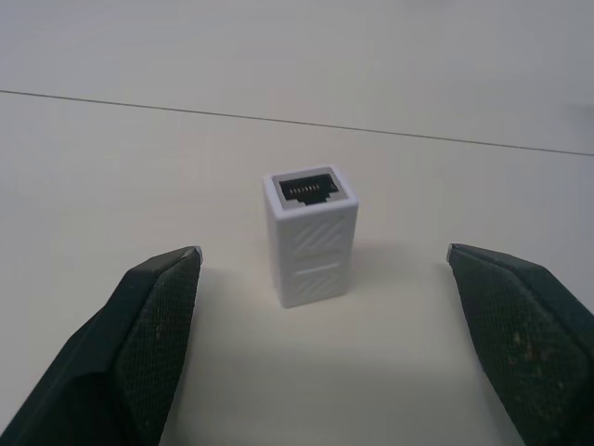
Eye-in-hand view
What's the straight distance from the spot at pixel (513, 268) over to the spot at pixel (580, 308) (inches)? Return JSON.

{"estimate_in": 0.5}

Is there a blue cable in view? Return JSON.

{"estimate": false}

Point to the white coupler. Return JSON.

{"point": [311, 237]}

